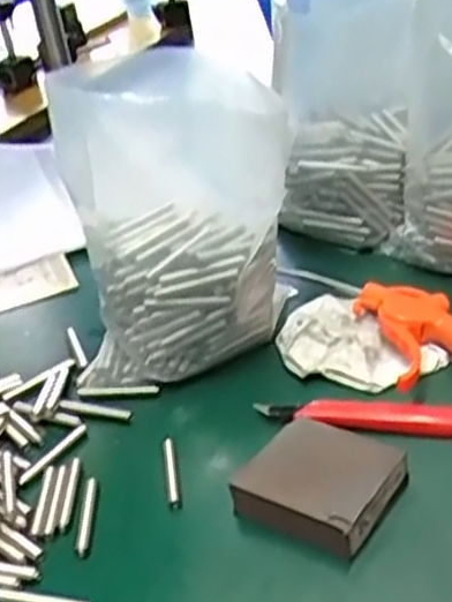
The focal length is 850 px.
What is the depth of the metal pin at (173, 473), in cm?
52.6
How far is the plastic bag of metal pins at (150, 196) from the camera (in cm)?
57.5
